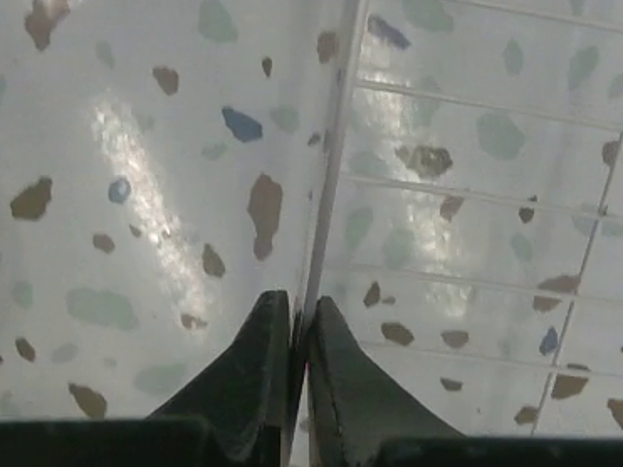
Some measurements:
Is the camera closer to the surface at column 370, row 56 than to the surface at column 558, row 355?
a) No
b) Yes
b
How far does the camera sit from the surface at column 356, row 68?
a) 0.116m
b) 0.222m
b
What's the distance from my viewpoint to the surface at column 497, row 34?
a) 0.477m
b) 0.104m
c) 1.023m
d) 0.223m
d
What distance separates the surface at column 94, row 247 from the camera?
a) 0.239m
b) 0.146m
a
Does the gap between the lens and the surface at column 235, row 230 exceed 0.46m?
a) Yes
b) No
b
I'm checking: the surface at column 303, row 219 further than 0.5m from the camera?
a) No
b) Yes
a
